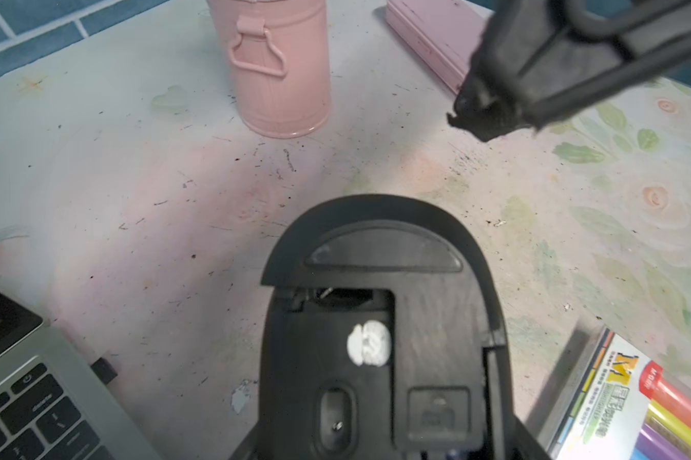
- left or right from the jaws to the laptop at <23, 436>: Left
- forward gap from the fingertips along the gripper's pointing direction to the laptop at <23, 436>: 2.1 in
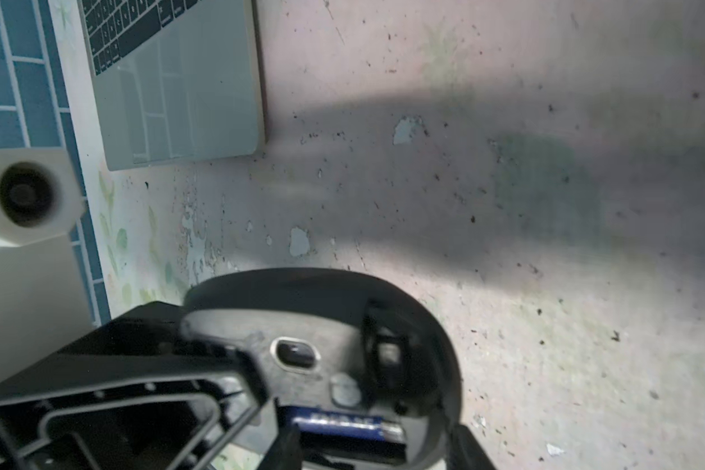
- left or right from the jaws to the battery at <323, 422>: Left
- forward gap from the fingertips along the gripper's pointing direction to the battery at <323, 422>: 0.3 in
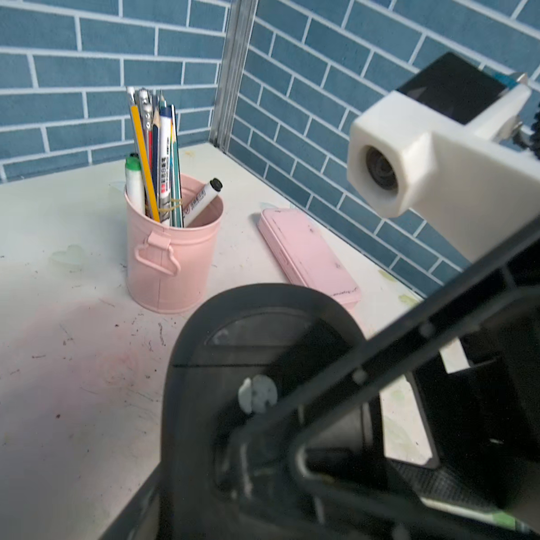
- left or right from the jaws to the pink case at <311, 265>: Right
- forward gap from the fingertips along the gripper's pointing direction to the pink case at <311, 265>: 13.4 in
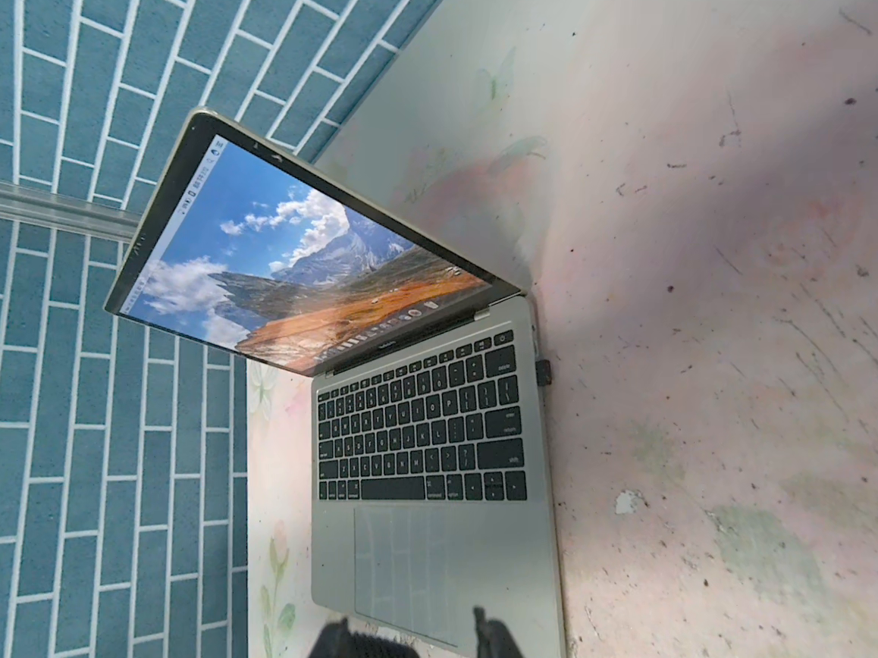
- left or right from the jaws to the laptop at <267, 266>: Left
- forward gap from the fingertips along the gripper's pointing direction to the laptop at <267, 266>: 10.0 in
